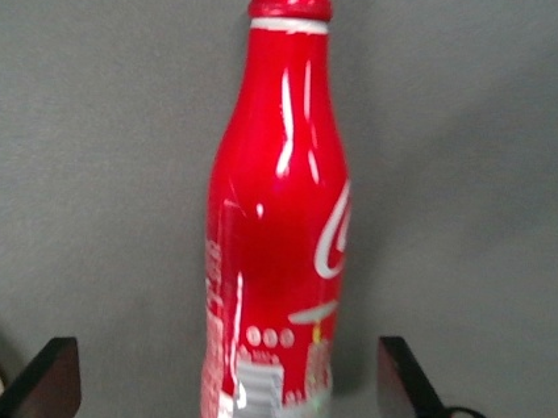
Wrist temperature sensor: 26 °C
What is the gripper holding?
Nothing; its fingers are open

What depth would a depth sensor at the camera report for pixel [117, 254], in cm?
21.2

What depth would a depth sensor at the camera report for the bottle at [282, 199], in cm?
15.1

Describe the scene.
A shiny red bottle with white markings and a barcode lies against a plain grey surface. Two dark gripper fingers show at the lower left and lower right edges, with the bottle between them. Soft shadows fall across the surface.

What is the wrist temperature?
The wrist temperature sensor reads 26 °C.

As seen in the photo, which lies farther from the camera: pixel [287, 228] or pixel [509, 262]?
pixel [509, 262]

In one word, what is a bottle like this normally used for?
Drinking

